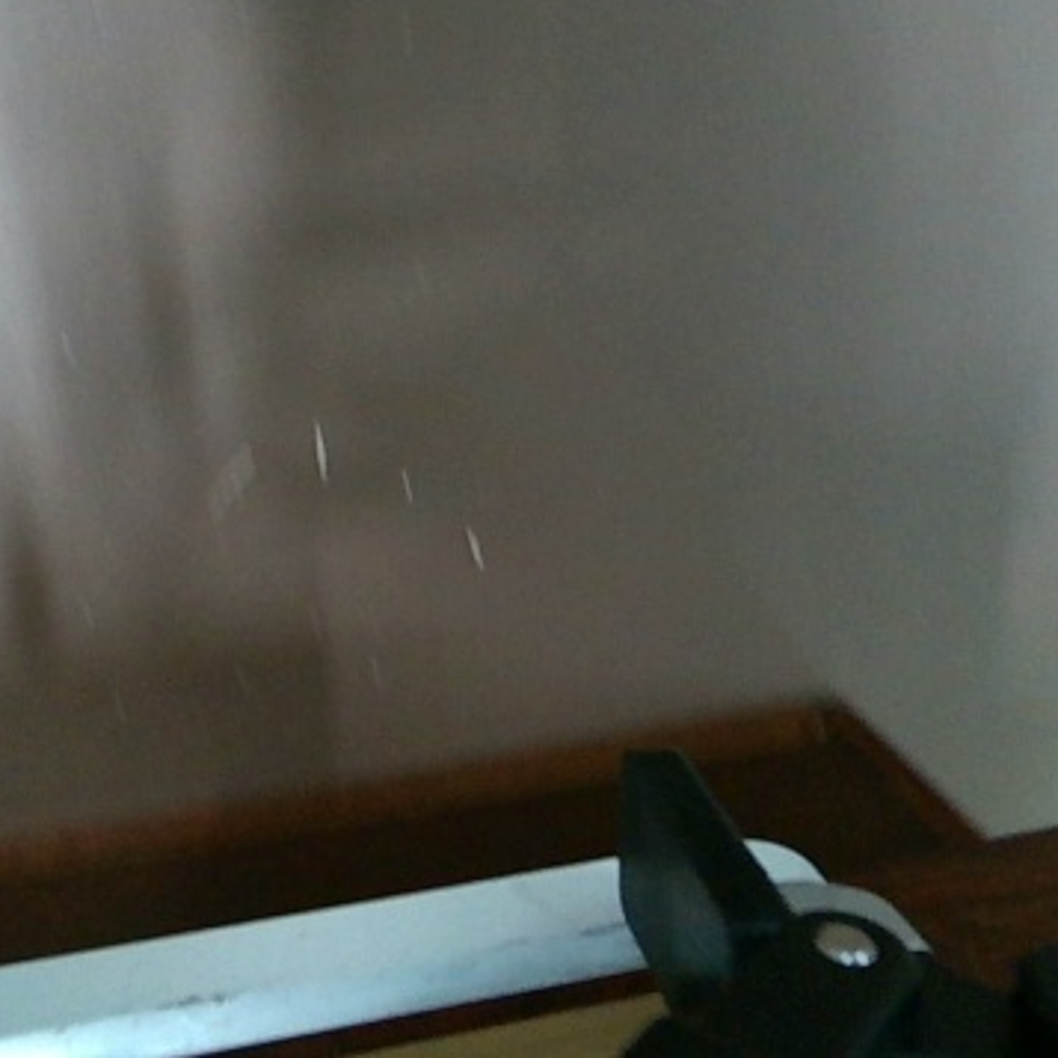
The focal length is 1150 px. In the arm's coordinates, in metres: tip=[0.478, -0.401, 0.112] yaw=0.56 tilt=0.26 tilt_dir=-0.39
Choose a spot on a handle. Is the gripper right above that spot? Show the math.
Handle: at (357, 958)
Where the gripper would land: (242, 468)
Offset right in the picture ~ 0.009 m
Offset up in the picture ~ -0.028 m
Picture right, in the arm's axes = (cos(yaw), sin(yaw)) = (cos(0.56), sin(0.56)) = (0.847, 0.531)
Picture up, in the arm's axes = (-sin(yaw), cos(yaw)) = (-0.531, 0.847)
Move = offset right * picture right + offset up * picture up = 0.009 * (0.847, 0.531) + (-0.028) * (-0.531, 0.847) = (0.022, -0.019) m
Target = tip + move = (0.478, -0.401) + (0.022, -0.019) = (0.500, -0.420) m
Length of the move = sqrt(0.022**2 + (-0.019)**2) = 0.029 m
Lined up (within 0.02 m)? 0.029 >= 0.02, so no
